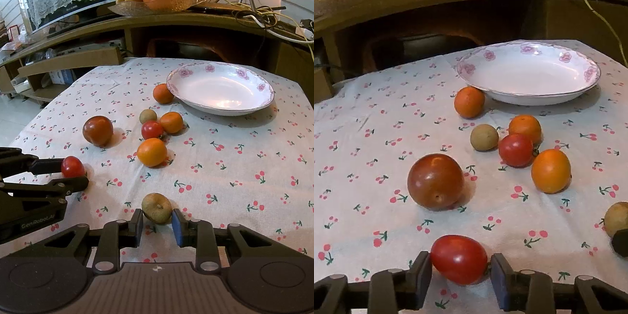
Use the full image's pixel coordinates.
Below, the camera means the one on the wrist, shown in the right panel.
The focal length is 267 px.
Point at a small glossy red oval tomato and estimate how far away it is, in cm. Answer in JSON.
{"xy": [458, 258], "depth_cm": 14.9}
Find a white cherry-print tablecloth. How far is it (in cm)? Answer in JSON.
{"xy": [345, 178], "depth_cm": 24.6}
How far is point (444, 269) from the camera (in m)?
0.152
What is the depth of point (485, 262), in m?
0.156
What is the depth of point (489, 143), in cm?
24.0
